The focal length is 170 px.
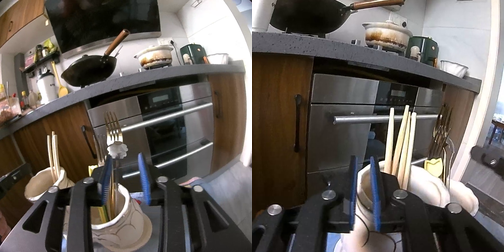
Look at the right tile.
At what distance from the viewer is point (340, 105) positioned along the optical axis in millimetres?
457

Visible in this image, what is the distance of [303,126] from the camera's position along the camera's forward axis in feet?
1.342

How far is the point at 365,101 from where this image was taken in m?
0.506

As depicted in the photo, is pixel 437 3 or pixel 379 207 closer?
pixel 379 207

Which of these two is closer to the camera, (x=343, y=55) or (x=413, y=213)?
(x=413, y=213)

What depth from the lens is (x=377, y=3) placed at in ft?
1.461

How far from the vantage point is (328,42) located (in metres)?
0.343

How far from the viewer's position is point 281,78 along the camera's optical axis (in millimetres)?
334

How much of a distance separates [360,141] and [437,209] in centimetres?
48.0

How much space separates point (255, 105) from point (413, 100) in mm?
516

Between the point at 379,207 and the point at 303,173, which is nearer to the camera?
the point at 379,207

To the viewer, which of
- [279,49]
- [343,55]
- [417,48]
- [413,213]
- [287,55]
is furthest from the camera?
[417,48]

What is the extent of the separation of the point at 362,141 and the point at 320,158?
14.6 cm

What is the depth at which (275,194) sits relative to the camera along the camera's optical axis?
16.51 inches

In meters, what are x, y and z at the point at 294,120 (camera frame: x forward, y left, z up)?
(0.388, 0.204, 0.014)

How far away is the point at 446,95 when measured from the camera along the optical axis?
77.6cm

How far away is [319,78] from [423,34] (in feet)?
3.981

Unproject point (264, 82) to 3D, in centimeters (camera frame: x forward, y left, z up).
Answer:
(31.1, 24.7, 9.5)

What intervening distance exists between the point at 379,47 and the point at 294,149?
59.8 centimetres

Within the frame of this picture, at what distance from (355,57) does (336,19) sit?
0.833ft

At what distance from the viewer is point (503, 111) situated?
8.852 feet

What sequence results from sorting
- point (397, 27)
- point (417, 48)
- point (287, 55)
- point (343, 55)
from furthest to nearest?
point (417, 48) > point (397, 27) > point (343, 55) > point (287, 55)

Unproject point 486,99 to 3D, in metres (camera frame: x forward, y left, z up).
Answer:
(0.950, -0.697, 0.158)
